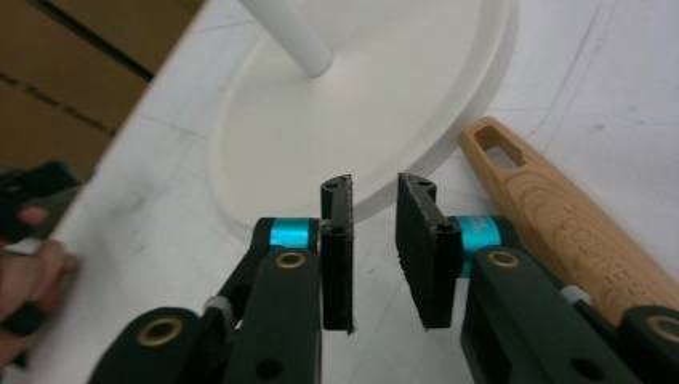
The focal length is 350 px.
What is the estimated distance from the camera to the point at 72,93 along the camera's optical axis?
1.567 meters

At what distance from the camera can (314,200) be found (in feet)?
0.529

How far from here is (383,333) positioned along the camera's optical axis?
0.126 m

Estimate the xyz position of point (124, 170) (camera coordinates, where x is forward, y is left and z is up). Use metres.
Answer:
(0.378, 0.235, 0.023)

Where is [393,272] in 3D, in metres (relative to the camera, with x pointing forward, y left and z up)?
(0.134, -0.021, -0.031)

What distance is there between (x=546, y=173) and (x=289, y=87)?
16.2 cm

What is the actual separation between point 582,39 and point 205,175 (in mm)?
235

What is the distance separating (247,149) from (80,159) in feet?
6.163

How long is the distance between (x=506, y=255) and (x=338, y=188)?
4.4cm

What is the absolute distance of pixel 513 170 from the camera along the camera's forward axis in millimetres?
108

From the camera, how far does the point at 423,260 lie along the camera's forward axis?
0.262 ft

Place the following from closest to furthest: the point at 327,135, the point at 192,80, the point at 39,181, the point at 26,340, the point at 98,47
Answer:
the point at 327,135 < the point at 39,181 < the point at 26,340 < the point at 192,80 < the point at 98,47

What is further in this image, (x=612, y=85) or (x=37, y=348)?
(x=37, y=348)

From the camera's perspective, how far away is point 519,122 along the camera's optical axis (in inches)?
5.12

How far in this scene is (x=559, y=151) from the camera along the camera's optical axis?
117 mm

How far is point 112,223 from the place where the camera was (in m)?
0.331

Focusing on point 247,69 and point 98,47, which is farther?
point 98,47
